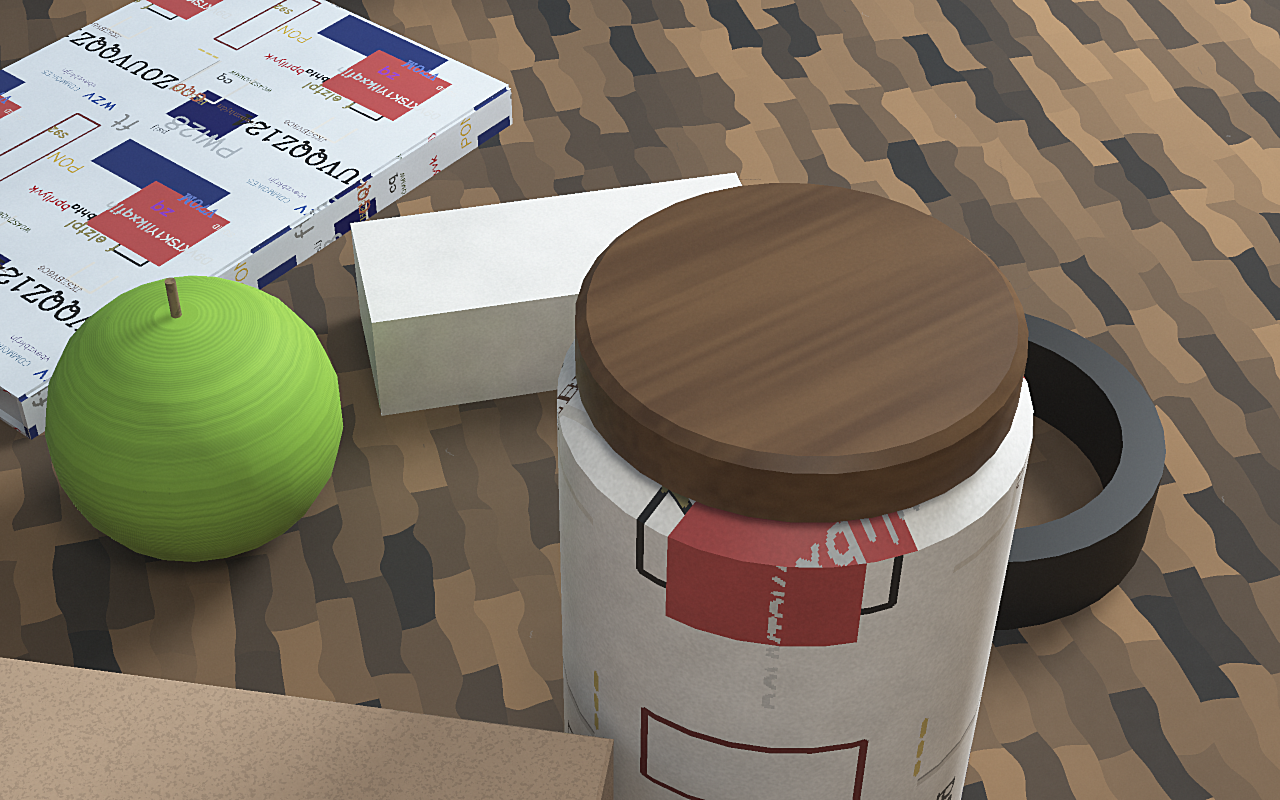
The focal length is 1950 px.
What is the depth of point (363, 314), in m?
0.543
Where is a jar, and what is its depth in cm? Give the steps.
Location: (788, 496)
Edge pixels: (559, 491), (1021, 491)
Size in the image = 1021 − 559 = 462 px
Actual size ≈ 8.1 cm
Depth = focal length × actual size / size in the image = 1950 × 8.1 / 462 = 34.2 cm
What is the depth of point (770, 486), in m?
0.313
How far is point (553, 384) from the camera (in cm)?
53.6
